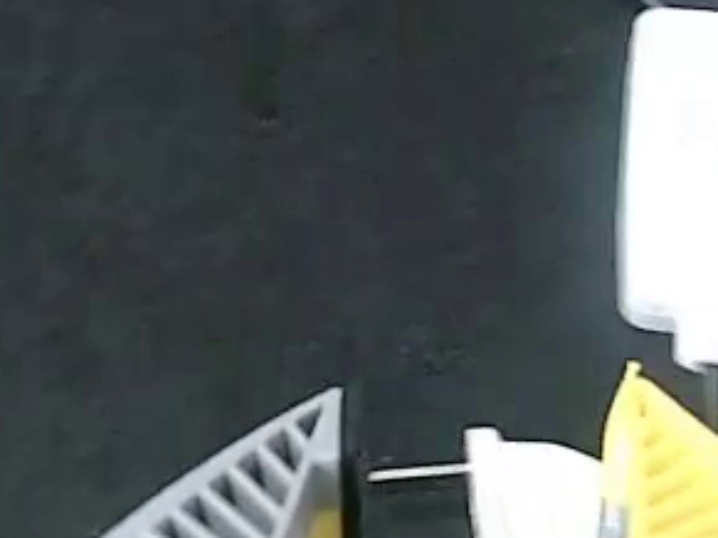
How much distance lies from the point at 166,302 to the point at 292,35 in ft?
0.175

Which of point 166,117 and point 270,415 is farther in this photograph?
point 166,117

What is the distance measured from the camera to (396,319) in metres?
0.179

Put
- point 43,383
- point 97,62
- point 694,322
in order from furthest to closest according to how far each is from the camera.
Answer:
point 97,62 > point 43,383 > point 694,322

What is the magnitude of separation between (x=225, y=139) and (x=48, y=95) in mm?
34

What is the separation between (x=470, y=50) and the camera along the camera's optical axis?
0.642 ft

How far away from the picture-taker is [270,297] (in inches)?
7.20

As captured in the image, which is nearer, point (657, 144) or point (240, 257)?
point (657, 144)

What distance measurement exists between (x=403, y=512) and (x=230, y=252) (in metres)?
0.051

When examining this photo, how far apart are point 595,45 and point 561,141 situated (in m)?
0.020

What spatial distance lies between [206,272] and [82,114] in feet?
0.126

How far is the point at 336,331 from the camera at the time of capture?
0.179m

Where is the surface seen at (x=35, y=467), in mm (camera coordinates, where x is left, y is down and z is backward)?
(50, 31, -176)

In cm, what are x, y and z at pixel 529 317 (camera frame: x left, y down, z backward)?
(-2.7, 0.8, -17.7)

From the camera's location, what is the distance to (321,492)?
107 millimetres

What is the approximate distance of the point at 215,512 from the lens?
10.1 centimetres

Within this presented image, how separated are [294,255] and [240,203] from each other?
0.045 feet

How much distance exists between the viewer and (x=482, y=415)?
0.565ft

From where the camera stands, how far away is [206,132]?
0.195 meters

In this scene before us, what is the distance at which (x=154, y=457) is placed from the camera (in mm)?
175

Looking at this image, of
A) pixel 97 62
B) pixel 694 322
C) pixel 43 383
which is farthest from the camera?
pixel 97 62

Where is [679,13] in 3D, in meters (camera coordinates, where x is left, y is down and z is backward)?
(-0.050, -0.040, -0.173)

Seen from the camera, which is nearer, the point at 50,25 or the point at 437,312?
the point at 437,312
